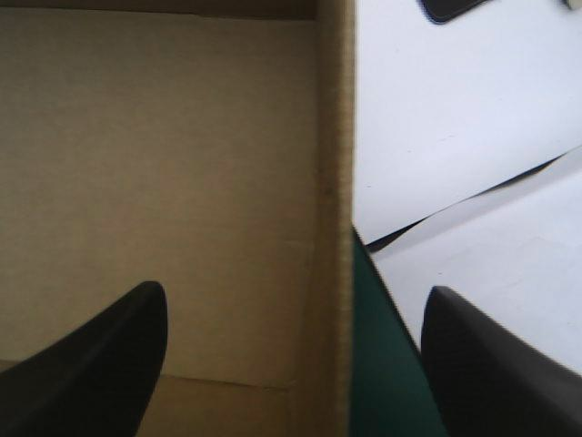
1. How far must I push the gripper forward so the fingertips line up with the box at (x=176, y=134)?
The box at (x=176, y=134) is 12.5 cm ahead.
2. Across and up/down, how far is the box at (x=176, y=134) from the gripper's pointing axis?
Shift 6.0 cm left and 2.2 cm up.
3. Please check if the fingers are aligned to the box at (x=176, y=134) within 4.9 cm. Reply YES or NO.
NO
